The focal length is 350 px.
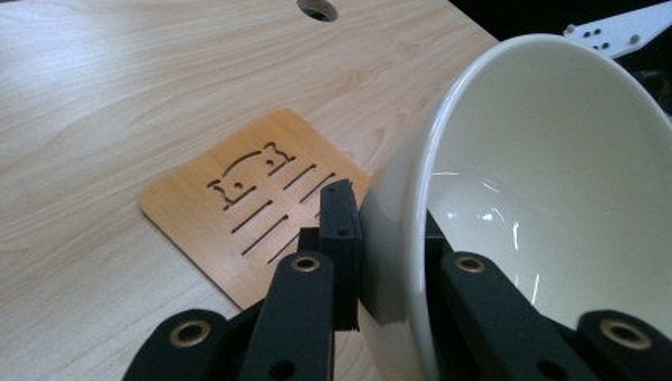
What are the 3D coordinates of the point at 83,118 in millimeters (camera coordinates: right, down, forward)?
(-167, -48, 225)

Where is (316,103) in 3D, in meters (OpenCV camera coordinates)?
(-0.018, -0.077, 0.306)

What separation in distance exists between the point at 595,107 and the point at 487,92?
0.052 meters

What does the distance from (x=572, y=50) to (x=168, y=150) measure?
0.750 feet

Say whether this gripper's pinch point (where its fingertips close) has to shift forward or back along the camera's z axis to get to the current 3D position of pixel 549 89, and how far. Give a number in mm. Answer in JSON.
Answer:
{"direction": "forward", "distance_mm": 33}

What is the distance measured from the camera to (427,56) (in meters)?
0.419

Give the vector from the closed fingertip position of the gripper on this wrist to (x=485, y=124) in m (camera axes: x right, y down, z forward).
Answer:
(0.062, -0.039, 0.050)

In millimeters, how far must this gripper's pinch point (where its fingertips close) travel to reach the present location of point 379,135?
209

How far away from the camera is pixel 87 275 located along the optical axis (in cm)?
17.9

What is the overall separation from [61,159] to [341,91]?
8.80 inches

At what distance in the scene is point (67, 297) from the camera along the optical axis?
0.560 ft

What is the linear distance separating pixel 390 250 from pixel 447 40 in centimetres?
45.8

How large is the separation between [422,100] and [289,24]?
0.527 feet

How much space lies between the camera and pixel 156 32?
0.288 m

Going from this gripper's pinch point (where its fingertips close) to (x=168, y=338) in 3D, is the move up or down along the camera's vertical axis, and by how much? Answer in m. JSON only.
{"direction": "down", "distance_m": 0.017}

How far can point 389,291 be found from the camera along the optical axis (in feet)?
0.260

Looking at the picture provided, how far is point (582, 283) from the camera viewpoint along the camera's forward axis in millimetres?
167

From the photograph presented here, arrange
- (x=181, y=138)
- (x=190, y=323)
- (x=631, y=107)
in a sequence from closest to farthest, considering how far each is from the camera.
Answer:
(x=190, y=323)
(x=631, y=107)
(x=181, y=138)

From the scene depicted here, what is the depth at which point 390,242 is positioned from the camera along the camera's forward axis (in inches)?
3.17

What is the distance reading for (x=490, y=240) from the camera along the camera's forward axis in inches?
6.98

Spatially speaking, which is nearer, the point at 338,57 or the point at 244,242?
the point at 244,242

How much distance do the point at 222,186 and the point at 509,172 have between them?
0.568ft

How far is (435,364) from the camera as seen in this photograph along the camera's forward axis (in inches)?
2.70

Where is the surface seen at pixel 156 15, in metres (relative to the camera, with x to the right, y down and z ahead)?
(-0.158, -0.154, 0.299)

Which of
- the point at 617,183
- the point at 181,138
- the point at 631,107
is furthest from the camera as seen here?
the point at 181,138

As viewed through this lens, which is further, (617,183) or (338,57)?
(338,57)

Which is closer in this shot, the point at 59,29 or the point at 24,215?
the point at 24,215
